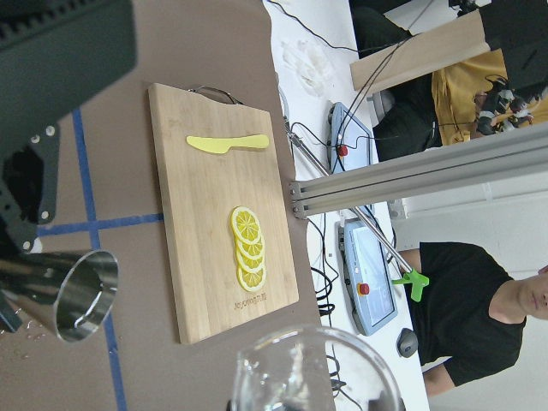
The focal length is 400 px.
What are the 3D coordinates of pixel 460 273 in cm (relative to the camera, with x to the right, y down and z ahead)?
(64.5, 24.2, 137.8)

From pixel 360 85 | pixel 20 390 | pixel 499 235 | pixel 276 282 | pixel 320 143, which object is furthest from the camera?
pixel 499 235

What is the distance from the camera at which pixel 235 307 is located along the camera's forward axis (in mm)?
544

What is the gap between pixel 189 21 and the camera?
1.964 ft

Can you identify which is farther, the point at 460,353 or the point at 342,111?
the point at 460,353

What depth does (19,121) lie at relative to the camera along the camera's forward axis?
10.4 centimetres

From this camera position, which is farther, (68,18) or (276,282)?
(276,282)

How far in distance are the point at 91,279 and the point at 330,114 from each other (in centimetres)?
98.3

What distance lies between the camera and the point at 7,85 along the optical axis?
0.097m

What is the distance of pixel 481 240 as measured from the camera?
2286 millimetres

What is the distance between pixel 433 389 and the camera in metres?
1.366

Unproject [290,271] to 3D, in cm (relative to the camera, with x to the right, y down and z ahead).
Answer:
(2.6, 11.2, 65.6)

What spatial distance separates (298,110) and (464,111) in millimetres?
864

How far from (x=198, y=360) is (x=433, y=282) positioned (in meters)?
1.131

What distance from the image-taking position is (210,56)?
62.2 cm

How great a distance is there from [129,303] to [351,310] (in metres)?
0.701

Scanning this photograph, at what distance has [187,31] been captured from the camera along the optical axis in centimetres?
59.2

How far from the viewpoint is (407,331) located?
1.247 m

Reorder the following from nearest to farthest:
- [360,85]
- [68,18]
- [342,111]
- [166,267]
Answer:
[68,18] < [166,267] < [342,111] < [360,85]

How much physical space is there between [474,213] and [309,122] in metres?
1.676

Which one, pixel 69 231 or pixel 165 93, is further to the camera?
pixel 165 93

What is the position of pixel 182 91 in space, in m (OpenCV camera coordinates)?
(-0.125, -0.154, 0.538)

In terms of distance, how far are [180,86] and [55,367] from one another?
1.246 feet
